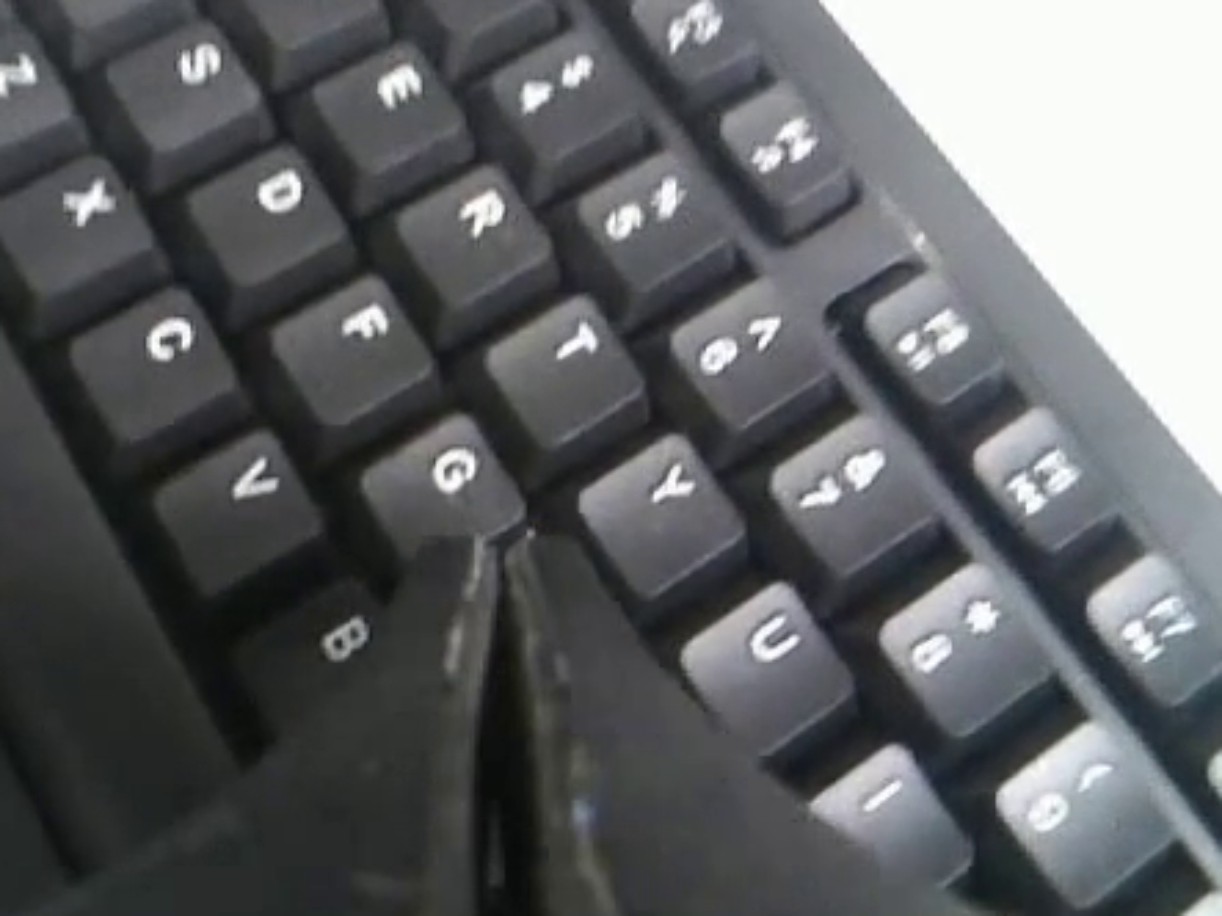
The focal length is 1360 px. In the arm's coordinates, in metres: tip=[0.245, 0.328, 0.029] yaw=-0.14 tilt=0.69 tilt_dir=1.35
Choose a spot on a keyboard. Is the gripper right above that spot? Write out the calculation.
Keyboard: at (222, 161)
Going straight down, the gripper lands at: (481, 717)
Error right in the picture ≈ -0.030 m
Error up in the picture ≈ 0.061 m
Picture right, in the arm's axes = (cos(yaw), sin(yaw)) = (cos(-0.14), sin(-0.14)) = (0.990, -0.140)
Picture up, in the arm's axes = (-sin(yaw), cos(yaw)) = (0.140, 0.990)
Move = error right × picture right + error up × picture up = -0.030 × (0.990, -0.140) + 0.061 × (0.140, 0.990) = (-0.021, 0.065) m
New position = tip + move = (0.245, 0.328) + (-0.021, 0.065) = (0.224, 0.393) m
Length of the move = √((-0.021)² + 0.065²) = 0.068 m
Lined up (within 0.02 m)? 0.068 ≥ 0.02, so no
